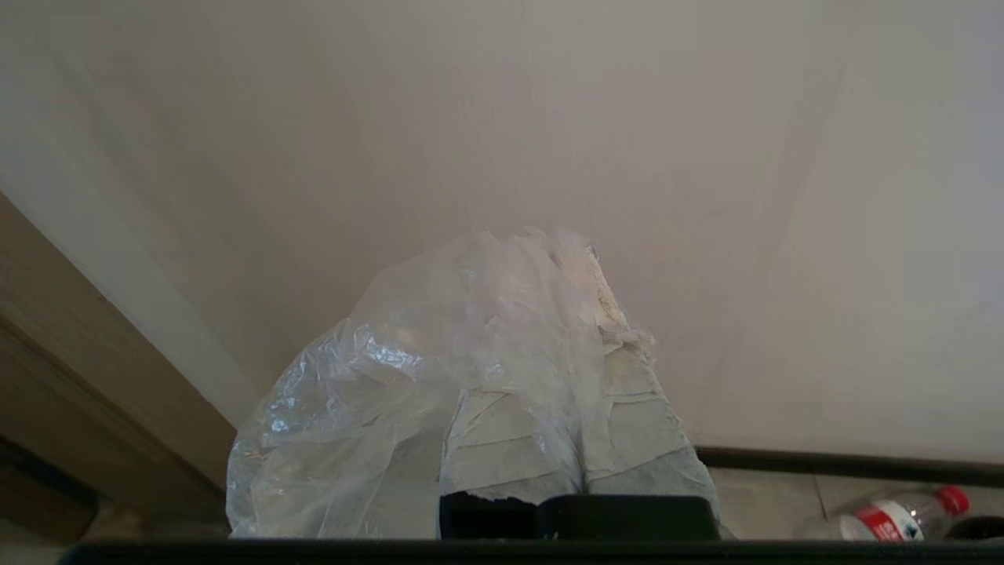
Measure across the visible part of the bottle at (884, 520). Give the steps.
Real size: about 21.4 cm
Edges: (802, 533), (968, 508)
Size in pixels = sqrt((968 - 802)^2 + (533 - 508)^2) = 168 px
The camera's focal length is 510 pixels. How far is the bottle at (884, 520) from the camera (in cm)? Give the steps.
Distance = focal length * real size / size in pixels = 510 * 21.4 / 168 = 65.0 cm
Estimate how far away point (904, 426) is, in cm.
65.5
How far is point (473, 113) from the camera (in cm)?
40.5
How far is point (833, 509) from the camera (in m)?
0.688
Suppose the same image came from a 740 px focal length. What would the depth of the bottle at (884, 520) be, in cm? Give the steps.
Distance = focal length * real size / size in pixels = 740 * 21.4 / 168 = 94.3 cm
